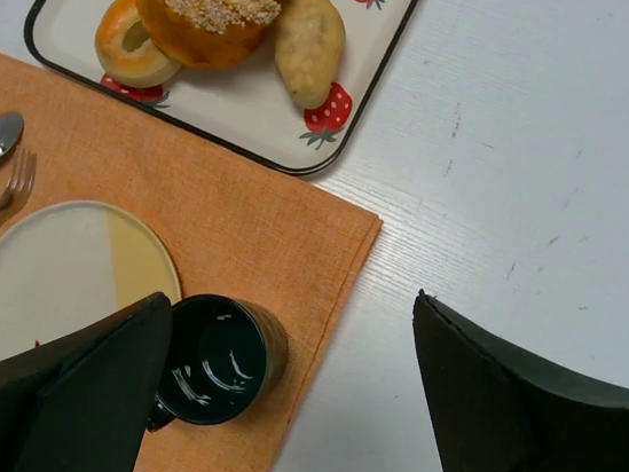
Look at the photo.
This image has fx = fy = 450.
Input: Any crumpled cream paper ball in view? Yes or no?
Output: No.
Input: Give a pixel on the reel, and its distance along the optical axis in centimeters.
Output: Reel not visible.
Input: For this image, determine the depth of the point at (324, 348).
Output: About 36.7cm.
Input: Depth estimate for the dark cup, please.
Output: About 38.0cm.
